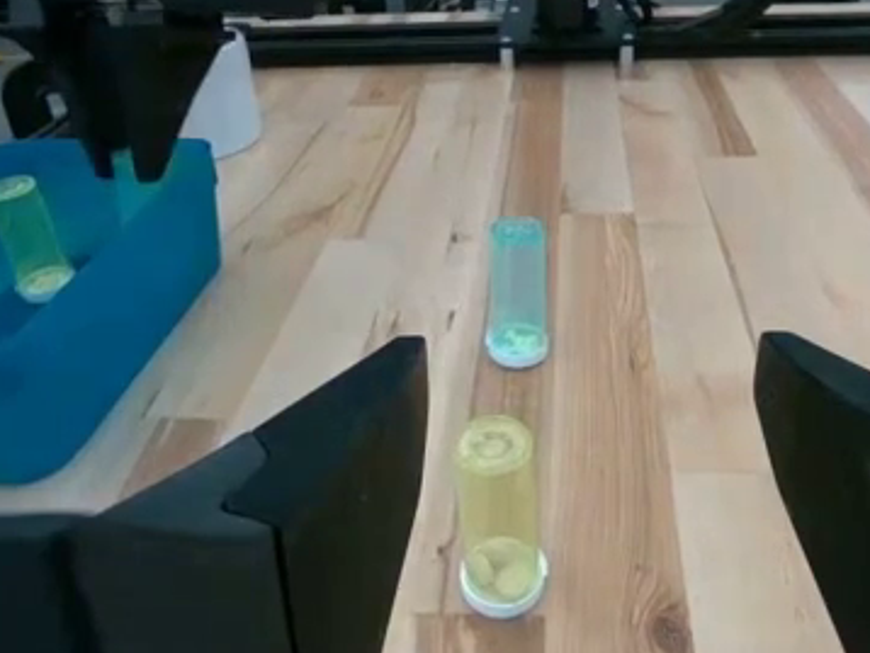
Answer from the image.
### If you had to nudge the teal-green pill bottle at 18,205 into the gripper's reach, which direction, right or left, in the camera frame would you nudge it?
Right.

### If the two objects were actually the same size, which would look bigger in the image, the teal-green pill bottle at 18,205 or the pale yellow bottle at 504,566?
The pale yellow bottle.

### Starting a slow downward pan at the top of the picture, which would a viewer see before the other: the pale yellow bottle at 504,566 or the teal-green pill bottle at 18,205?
The teal-green pill bottle.

